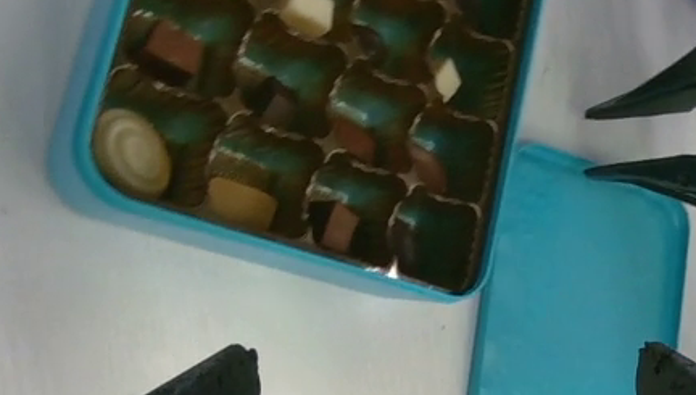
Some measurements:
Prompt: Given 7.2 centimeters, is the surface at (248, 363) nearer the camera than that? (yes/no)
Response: No.

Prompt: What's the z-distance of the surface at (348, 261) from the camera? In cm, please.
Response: 29.1 centimeters.

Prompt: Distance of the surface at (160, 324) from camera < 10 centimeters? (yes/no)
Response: No.

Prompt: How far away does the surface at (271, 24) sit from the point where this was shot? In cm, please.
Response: 29.5 centimeters.

